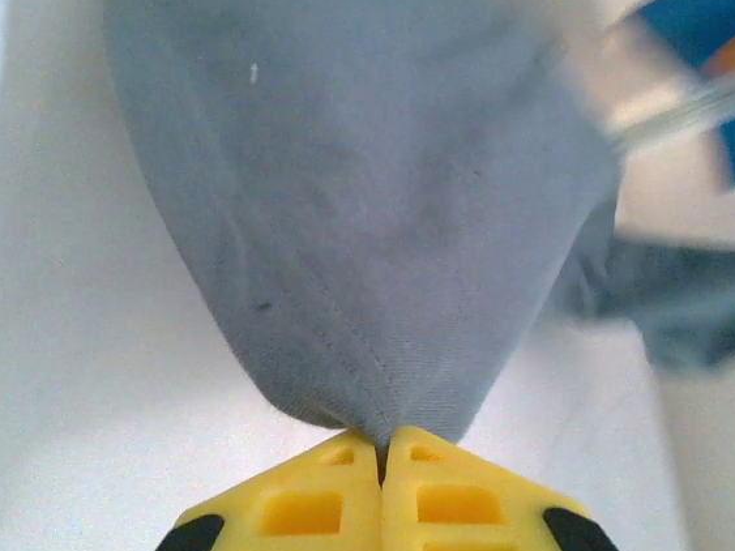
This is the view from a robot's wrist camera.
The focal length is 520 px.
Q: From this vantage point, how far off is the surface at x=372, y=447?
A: 0.084m.
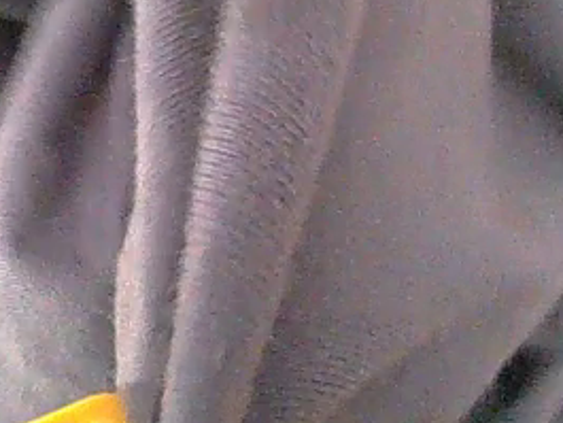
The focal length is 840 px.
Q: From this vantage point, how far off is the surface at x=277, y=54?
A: 0.065m.
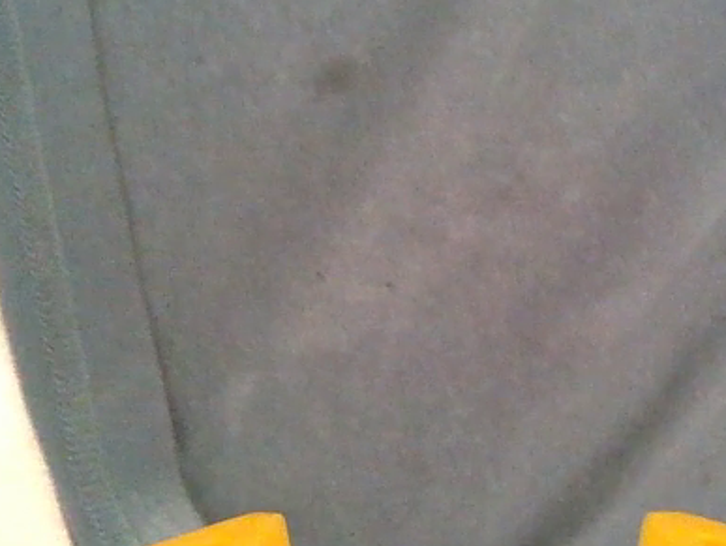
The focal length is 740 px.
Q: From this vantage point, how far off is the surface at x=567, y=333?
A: 0.189m.
